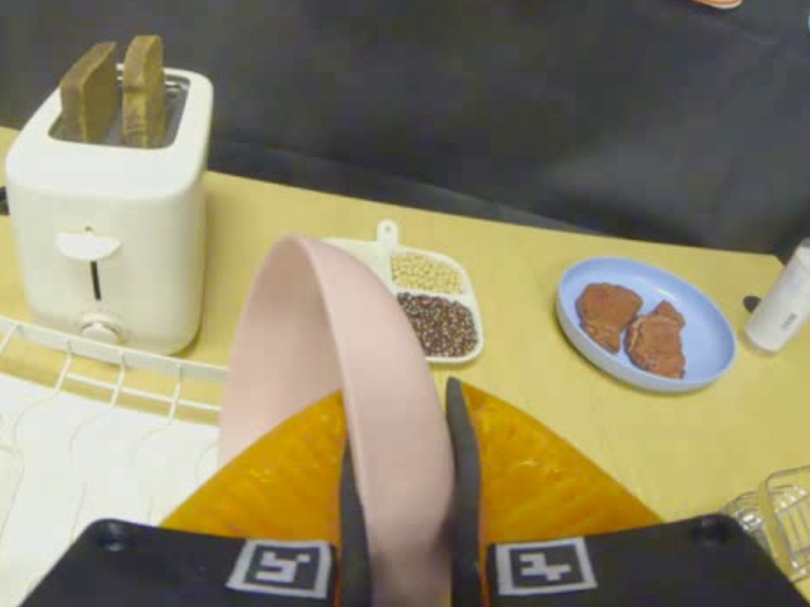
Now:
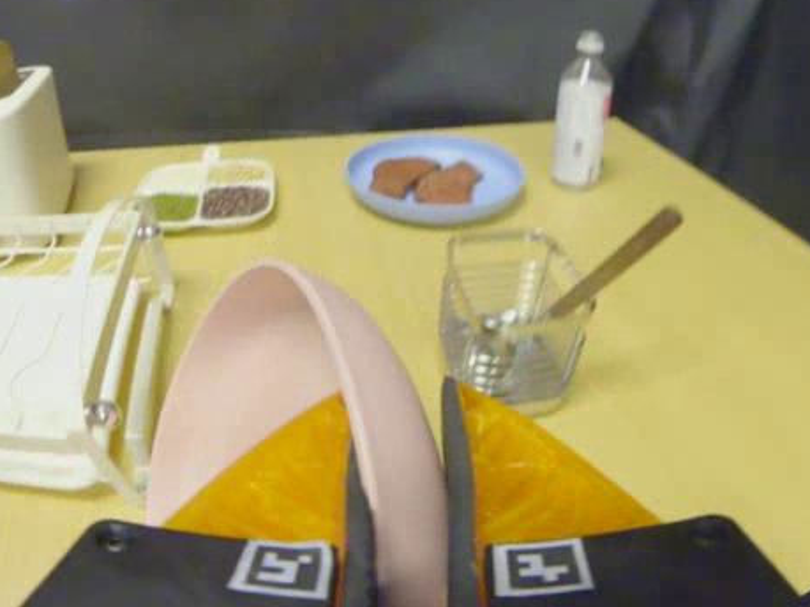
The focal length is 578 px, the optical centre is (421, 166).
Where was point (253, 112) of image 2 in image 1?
[413, 163]
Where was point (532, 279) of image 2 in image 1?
[793, 501]
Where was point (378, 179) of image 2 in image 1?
[588, 315]
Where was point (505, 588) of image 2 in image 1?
on the gripper
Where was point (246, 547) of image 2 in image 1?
on the gripper
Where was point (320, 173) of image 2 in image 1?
[518, 290]
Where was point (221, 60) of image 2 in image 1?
[397, 97]
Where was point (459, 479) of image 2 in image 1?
on the gripper
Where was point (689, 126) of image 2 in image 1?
out of view
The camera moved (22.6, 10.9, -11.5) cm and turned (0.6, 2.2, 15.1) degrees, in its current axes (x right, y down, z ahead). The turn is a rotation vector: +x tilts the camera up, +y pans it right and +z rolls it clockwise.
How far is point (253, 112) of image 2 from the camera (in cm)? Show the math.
In image 1: (413, 163)
Lens distortion: too large to triangulate
Estimated depth ~ 88.6 cm
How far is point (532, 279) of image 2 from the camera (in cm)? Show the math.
In image 1: (793, 501)
Lens distortion: too large to triangulate
Estimated depth ~ 37.4 cm
